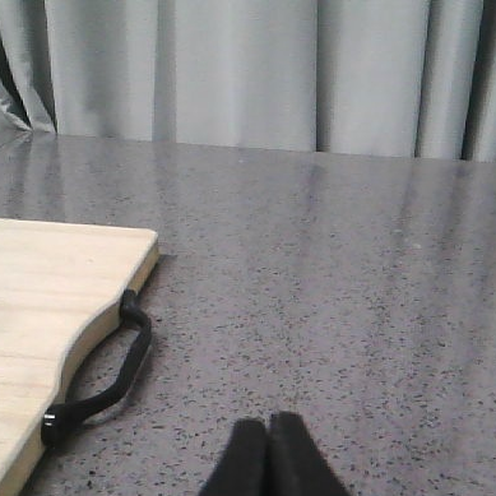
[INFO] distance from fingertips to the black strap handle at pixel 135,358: 17 cm.
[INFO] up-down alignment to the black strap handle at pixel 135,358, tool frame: Down by 5 cm.
